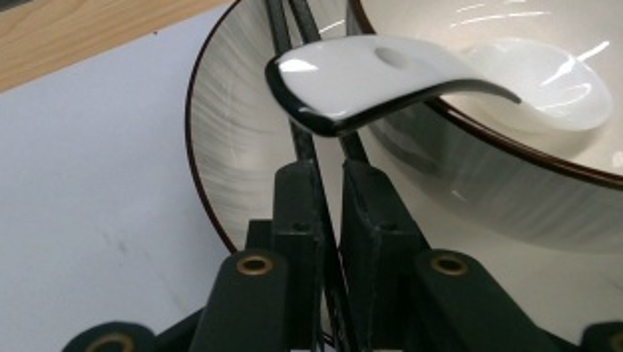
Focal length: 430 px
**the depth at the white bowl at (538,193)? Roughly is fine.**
0.08 meters from the camera.

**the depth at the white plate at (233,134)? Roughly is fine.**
0.15 meters from the camera.

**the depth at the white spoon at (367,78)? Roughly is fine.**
0.07 meters from the camera.

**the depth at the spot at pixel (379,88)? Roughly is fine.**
0.07 meters from the camera.

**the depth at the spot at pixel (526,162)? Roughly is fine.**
0.08 meters from the camera.

